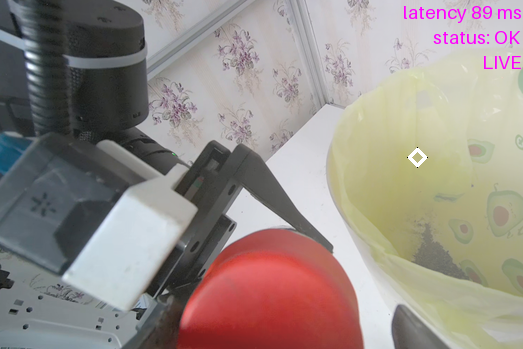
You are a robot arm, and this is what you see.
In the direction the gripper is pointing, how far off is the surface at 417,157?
27.5 cm.
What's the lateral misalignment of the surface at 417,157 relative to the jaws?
Right: 20.0 cm.
